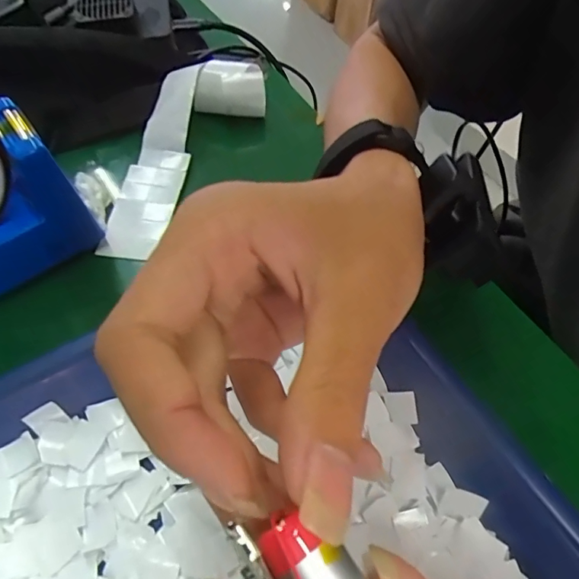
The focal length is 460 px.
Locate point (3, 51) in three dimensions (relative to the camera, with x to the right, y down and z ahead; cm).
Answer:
(-19.0, -15.9, 30.5)

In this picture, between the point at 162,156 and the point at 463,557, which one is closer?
the point at 463,557

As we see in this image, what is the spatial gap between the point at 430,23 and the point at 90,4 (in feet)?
0.799

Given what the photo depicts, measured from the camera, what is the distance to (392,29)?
0.978 feet

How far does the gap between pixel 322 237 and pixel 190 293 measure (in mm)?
42

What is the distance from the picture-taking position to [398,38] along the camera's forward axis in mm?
297

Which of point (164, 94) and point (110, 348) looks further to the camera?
point (164, 94)

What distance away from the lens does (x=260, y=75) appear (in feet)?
1.108

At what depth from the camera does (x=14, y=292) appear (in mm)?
268

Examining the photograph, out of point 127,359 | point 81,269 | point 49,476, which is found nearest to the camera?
point 127,359

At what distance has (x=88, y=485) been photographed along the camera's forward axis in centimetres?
20.6

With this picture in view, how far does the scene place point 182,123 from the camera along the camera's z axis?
1.081 feet

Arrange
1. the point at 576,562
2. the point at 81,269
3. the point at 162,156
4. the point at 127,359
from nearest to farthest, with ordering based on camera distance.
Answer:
the point at 127,359 → the point at 576,562 → the point at 81,269 → the point at 162,156

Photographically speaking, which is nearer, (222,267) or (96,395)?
(222,267)

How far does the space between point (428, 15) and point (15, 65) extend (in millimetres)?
272

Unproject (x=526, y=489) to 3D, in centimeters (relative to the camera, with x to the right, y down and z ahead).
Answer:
(10.5, 8.9, 20.3)

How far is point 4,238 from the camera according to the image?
0.243 m

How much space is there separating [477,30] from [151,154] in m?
0.217

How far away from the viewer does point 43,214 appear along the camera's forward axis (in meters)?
0.249

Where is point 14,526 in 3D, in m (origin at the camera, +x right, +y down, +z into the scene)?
(-0.119, 0.102, 0.198)

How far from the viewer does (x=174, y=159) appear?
32.0cm

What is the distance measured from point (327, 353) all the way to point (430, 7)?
0.249 m

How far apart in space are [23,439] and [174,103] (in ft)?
0.793
